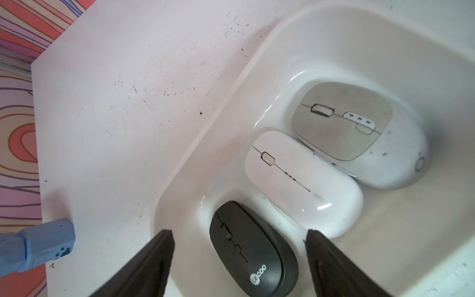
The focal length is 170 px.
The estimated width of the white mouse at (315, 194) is 54 millimetres.
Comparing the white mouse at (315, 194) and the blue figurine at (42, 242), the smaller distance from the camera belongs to the white mouse.
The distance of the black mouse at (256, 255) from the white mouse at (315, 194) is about 76 millimetres.
